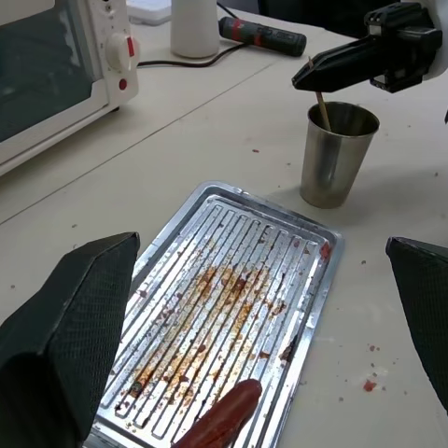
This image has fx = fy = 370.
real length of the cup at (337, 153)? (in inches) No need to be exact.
4 inches.
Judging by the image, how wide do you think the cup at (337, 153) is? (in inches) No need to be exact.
2 inches.
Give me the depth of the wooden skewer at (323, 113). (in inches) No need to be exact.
13 inches.
